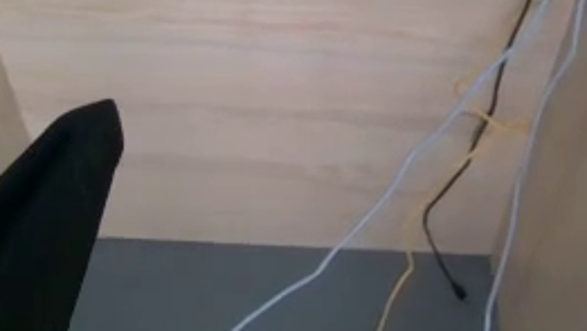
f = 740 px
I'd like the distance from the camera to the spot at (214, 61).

89.8 centimeters

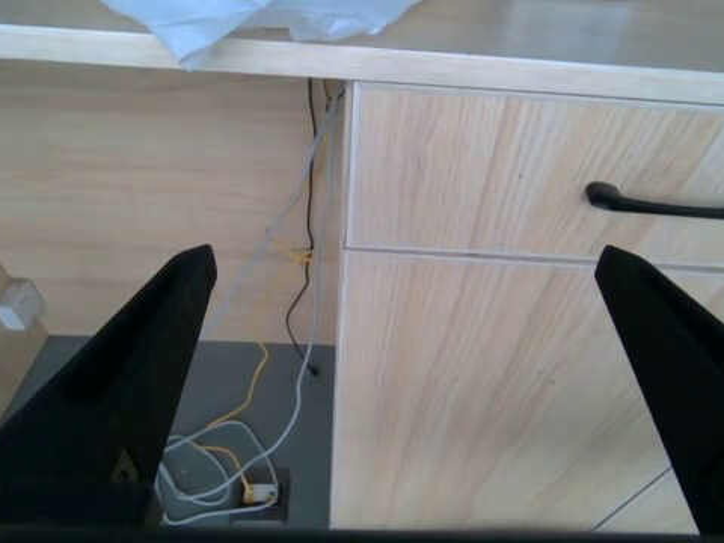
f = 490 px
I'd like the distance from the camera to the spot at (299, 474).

94.7 centimeters

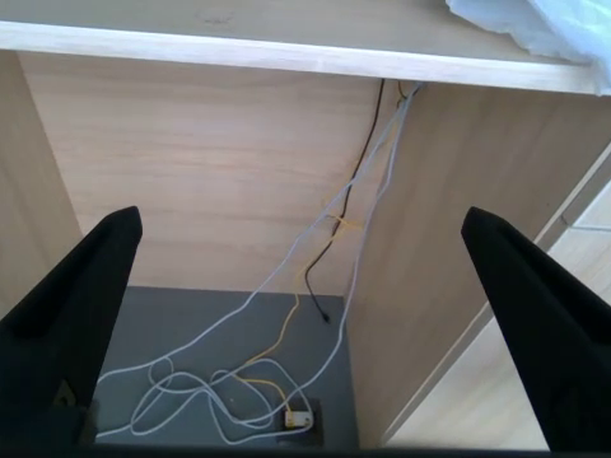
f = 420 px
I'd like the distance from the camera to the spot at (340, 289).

111.4 centimeters

